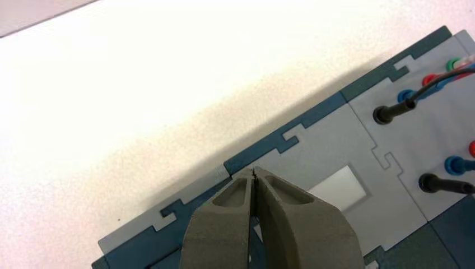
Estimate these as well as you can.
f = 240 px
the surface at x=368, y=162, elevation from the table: 3.4 inches
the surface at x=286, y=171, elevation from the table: 3.4 inches
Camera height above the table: 10.1 inches
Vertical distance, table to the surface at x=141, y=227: 3.4 inches
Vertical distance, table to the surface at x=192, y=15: 0.0 inches
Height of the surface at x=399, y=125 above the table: 3.4 inches
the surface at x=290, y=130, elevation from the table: 3.4 inches
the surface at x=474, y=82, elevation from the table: 3.4 inches
